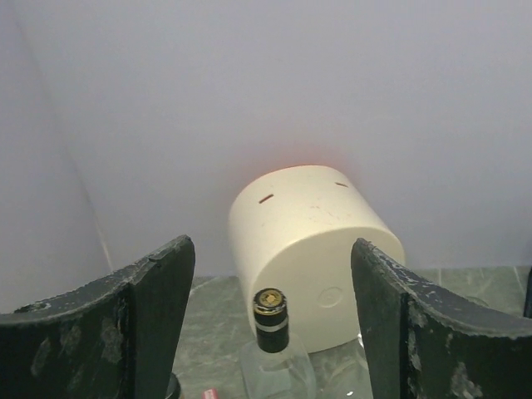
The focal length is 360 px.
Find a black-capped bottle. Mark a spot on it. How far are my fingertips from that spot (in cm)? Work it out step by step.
Where the fingertips would meet: pixel (271, 244), depth ≈ 14.9 cm
Black-capped bottle: pixel (276, 366), depth ≈ 31.7 cm
Forward = object depth − fingertip depth = 31.7 − 14.9 = 16.8 cm
Right of the fingertips ≈ -0.3 cm
Down from the fingertips ≈ 12.8 cm
Total distance = √(forward² + right² + down²) = √(16.8² + (-0.3)² + 12.8²) = 21.1 cm
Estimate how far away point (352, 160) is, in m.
0.60
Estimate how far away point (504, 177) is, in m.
0.61
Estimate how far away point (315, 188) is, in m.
0.50
